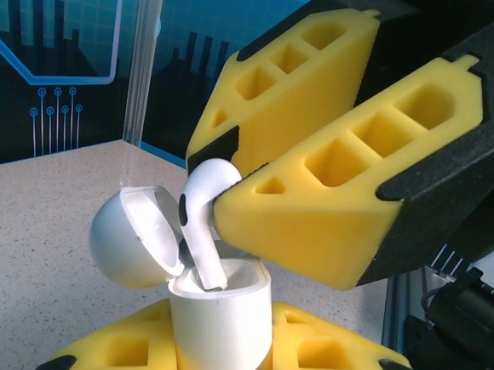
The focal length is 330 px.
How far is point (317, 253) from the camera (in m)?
0.076
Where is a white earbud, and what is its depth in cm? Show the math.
Pixel: (215, 175)
Edge pixels: (198, 276), (214, 159)
Apparent span = sqrt((214 - 198)**2 + (276 - 159)**2) = 118 px
Physical span ~ 2.8 cm
Distance = focal length * physical span / apparent span = 330 * 2.8 / 118 = 7.8 cm
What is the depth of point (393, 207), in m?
0.061
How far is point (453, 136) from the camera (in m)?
0.063
